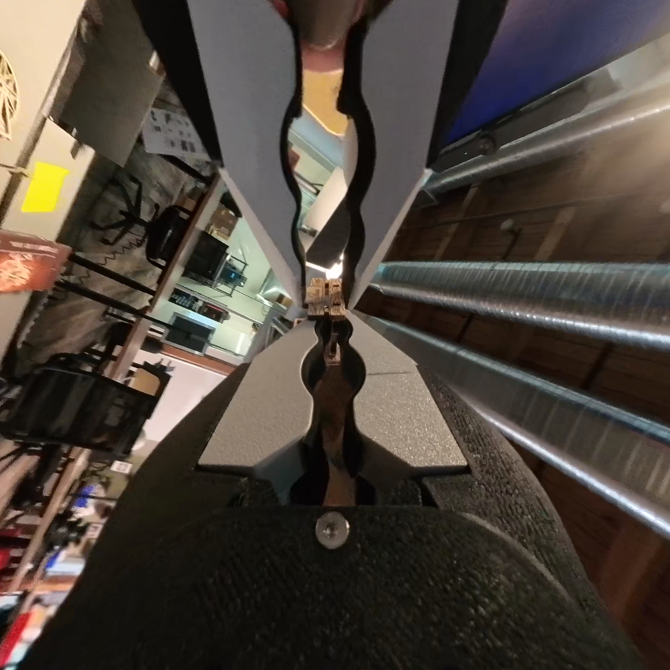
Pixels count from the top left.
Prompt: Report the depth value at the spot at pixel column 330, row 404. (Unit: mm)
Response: 4731 millimetres

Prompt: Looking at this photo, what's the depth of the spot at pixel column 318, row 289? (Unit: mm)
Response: 132 millimetres

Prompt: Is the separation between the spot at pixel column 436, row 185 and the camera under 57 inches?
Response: No

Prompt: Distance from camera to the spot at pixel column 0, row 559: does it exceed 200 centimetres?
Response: Yes

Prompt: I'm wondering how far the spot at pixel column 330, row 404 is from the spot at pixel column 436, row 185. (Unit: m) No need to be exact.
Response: 3.52 metres

